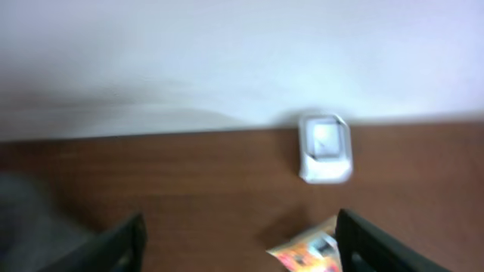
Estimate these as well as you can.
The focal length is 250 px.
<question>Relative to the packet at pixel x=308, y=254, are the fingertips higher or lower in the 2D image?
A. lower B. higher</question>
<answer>B</answer>
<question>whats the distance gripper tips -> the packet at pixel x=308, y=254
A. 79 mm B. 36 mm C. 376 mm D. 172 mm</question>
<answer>C</answer>
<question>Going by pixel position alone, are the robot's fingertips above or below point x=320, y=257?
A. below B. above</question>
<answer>B</answer>
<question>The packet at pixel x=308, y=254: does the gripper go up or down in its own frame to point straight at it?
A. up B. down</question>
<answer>B</answer>
